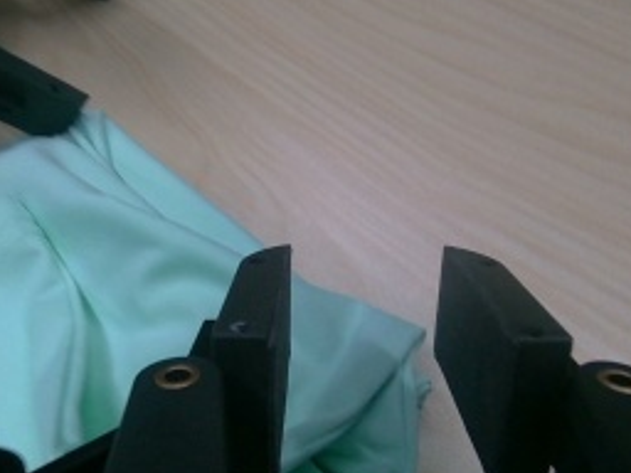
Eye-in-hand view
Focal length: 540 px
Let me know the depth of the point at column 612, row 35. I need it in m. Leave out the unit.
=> 0.225
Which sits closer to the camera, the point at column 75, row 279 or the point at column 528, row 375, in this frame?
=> point at column 528, row 375
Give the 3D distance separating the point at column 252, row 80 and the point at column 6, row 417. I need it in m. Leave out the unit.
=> 0.150
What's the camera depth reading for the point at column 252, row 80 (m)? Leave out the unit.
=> 0.217
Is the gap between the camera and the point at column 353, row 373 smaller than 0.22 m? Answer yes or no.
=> Yes
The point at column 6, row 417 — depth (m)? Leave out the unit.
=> 0.118
